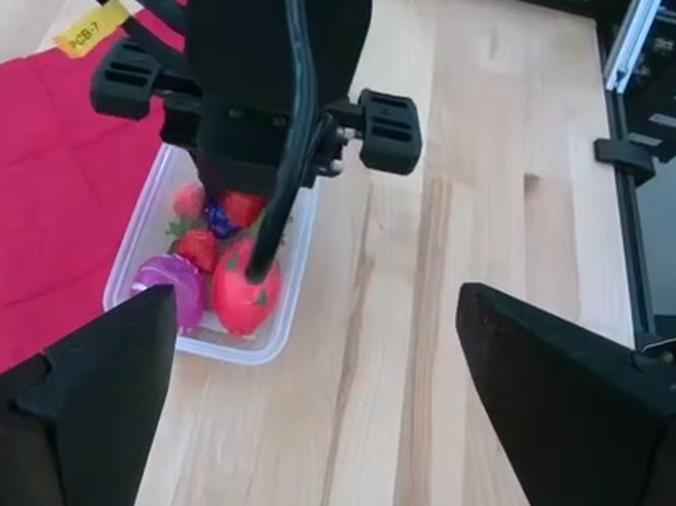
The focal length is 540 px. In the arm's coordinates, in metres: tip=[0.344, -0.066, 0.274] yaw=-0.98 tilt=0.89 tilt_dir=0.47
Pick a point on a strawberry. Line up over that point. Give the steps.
Strawberry: pixel (193, 246)
Where the gripper would land: (226, 465)
Gap right in the image ≈ -0.032 m
Gap up in the image ≈ 0.141 m
Image right, in the arm's axes = (cos(yaw), sin(yaw)) = (cos(-0.98), sin(-0.98)) = (0.557, -0.830)
Image up, in the arm's axes = (-sin(yaw), cos(yaw)) = (0.830, 0.557)
Move = gap right · image right + gap up · image up = -0.032 · (0.557, -0.830) + 0.141 · (0.830, 0.557) = (0.099, 0.105) m
Goal = tip + move = (0.344, -0.066) + (0.099, 0.105) = (0.443, 0.039) m
Length of the move = √(0.099² + 0.105²) = 0.144 m
Already lined up (within 0.02 m)? 0.144 ≥ 0.02, so no
